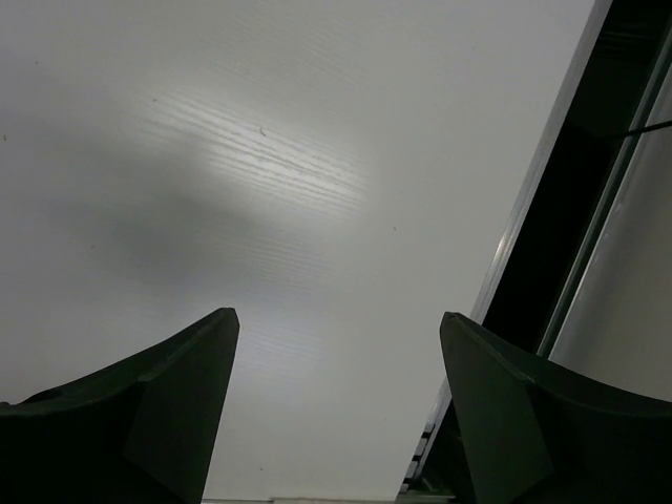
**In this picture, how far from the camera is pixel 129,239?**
around 0.291 m

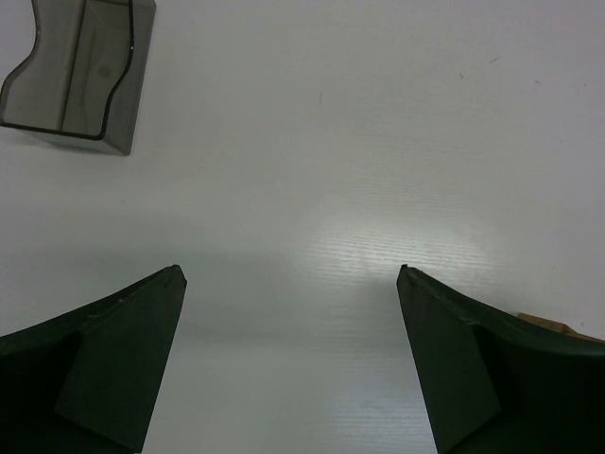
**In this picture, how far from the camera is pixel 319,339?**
around 0.349 m

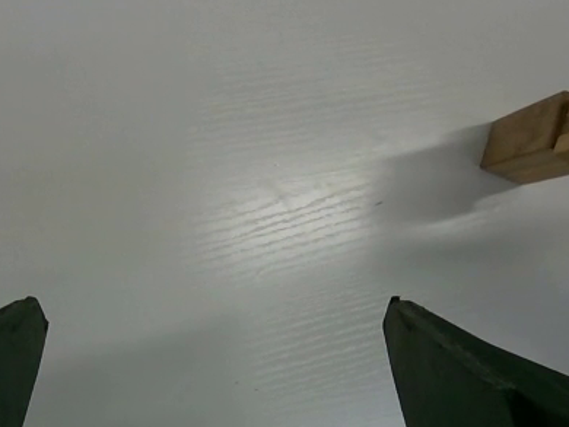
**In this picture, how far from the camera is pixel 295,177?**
around 0.310 m

